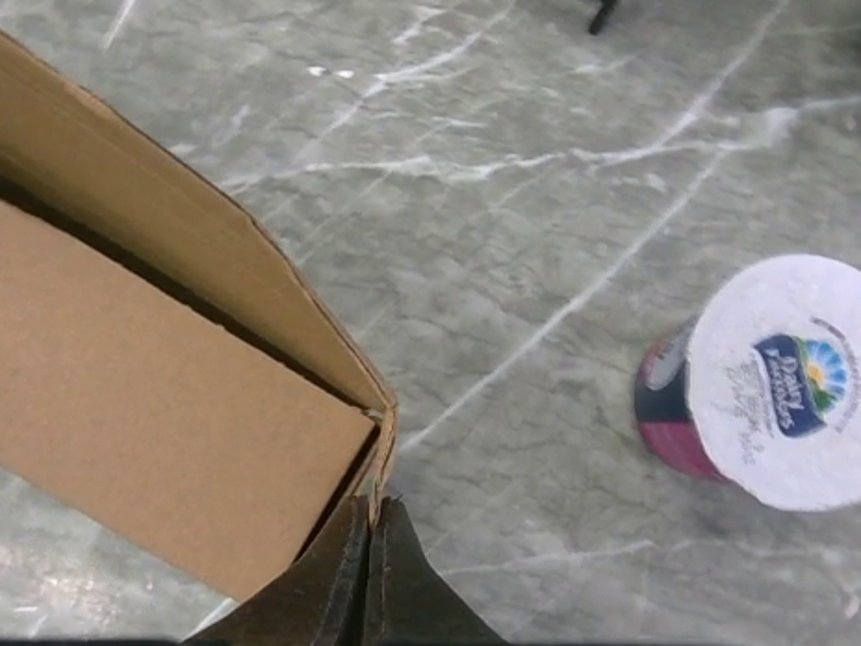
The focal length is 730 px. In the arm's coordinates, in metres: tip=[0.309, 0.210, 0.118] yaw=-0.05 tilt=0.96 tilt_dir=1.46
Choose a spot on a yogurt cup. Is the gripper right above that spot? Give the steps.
Yogurt cup: at (785, 394)
Spot straight below the gripper: (362, 504)
Error right in the image ≈ 0.119 m
Error up in the image ≈ 0.032 m
Image right, in the arm's axes = (cos(yaw), sin(yaw)) = (cos(-0.05), sin(-0.05)) = (0.999, -0.050)
Image up, in the arm's axes = (-sin(yaw), cos(yaw)) = (0.050, 0.999)
Move = error right · image right + error up · image up = 0.119 · (0.999, -0.050) + 0.032 · (0.050, 0.999) = (0.120, 0.026) m
Target = tip + move = (0.309, 0.210) + (0.120, 0.026) = (0.429, 0.236) m
Length of the move = √(0.120² + 0.026²) = 0.123 m
Lined up (within 0.02 m)? 0.123 ≥ 0.02, so no
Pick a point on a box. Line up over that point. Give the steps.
Box: at (15, 268)
Spot straight below the gripper: (362, 504)
Error right in the image ≈ -0.079 m
Error up in the image ≈ 0.054 m
Image right, in the arm's axes = (cos(yaw), sin(yaw)) = (cos(-0.05), sin(-0.05)) = (0.999, -0.050)
Image up, in the arm's axes = (-sin(yaw), cos(yaw)) = (0.050, 0.999)
Move = error right · image right + error up · image up = -0.079 · (0.999, -0.050) + 0.054 · (0.050, 0.999) = (-0.076, 0.058) m
Target = tip + move = (0.309, 0.210) + (-0.076, 0.058) = (0.233, 0.268) m
Length of the move = √((-0.076)² + 0.058²) = 0.096 m
Lined up before the move (within 0.02 m)? 0.096 ≥ 0.02, so no
